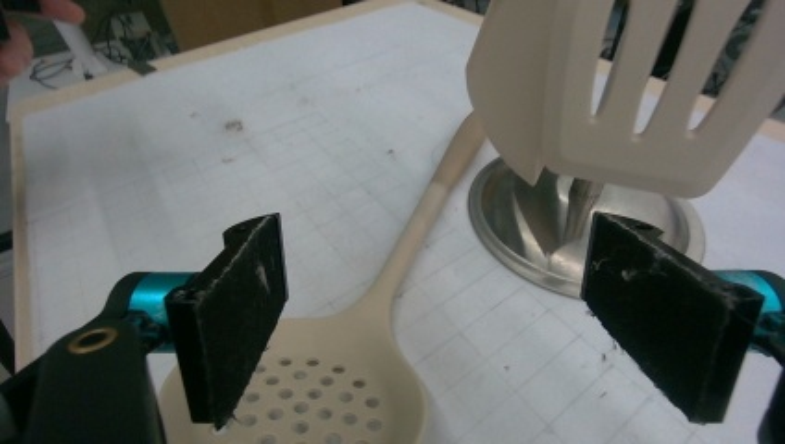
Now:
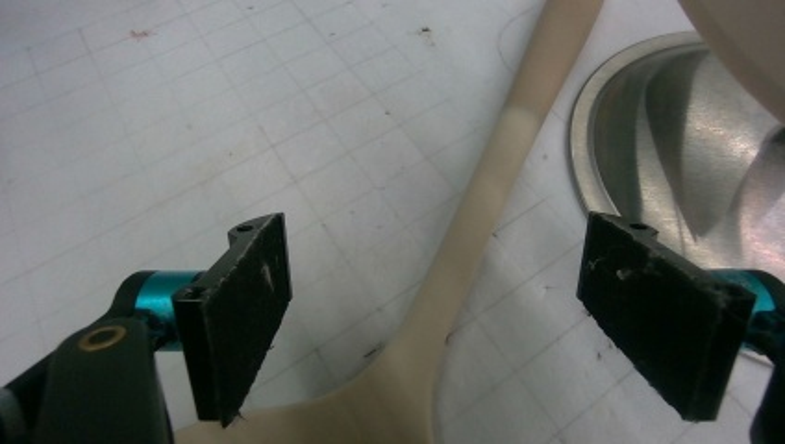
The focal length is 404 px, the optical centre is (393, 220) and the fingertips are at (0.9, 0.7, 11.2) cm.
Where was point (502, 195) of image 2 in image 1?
[425, 225]
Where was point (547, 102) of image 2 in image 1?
[453, 180]
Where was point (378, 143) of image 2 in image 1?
[363, 207]
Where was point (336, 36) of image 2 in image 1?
[340, 157]
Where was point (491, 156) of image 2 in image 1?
[421, 206]
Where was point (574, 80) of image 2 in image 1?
[473, 172]
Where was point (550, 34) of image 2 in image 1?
[454, 148]
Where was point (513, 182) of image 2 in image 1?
[435, 220]
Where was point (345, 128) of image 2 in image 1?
[345, 201]
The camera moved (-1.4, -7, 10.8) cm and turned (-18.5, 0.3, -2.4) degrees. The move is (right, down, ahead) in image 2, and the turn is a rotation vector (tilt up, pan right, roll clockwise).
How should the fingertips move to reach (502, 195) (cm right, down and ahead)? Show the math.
Same point in image 1: (425, 225)
Lens distortion: small
With the camera's turn undone = (425, 225) rotated by (18.5, -0.3, 2.4) degrees = (427, 92)
Shift in y = 92 - 195 = -103 px
Pixels from centre = 92 - 220 = -128 px
Depth = (focal length * move down - pixels from centre * move ahead) / shift = (404 * (-7) - (-128) * 10.8) / (-103) = (-2828 - (-1382.4)) / (-103) = -1445.6 / (-103) = 14.0 cm
Right of the camera = (x - centre x) * depth / focal length = (502 - 393) * 14.0 / 404 = 3.8 cm
Down from the camera = (y - centre y) * depth / focal length = (195 - 220) * 14.0 / 404 = -0.9 cm
From the fingertips = (right, down, depth) - fingertips = (3.8, -0.9, 14.0) - (0.9, 0.7, 11.2) = (2.9, -1.6, 2.8) cm
Between the fingers? no
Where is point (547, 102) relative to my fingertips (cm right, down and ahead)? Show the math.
Same point in image 1: (453, 180)
Lens distortion: small
With the camera's turn undone = (453, 180) rotated by (18.5, -0.3, 2.4) degrees = (461, 42)
Shift in x = 461 - 547 = -86 px
Pixels from centre = 461 - 393 = 68 px
Depth = (focal length * move right - pixels from centre * move ahead) / shift = (404 * (-1.4) - 68 * 10.8) / (-86) = (-565.6 - 734.4) / (-86) = -1300 / (-86) = 15.1 cm
Right of the camera = (x - centre x) * depth / focal length = (547 - 393) * 15.1 / 404 = 5.8 cm
Down from the camera = (y - centre y) * depth / focal length = (102 - 220) * 15.1 / 404 = -4.4 cm
From the fingertips = (right, down, depth) - fingertips = (5.8, -4.4, 15.1) - (0.9, 0.7, 11.2) = (4.9, -5.1, 3.9) cm
Between the fingers? no
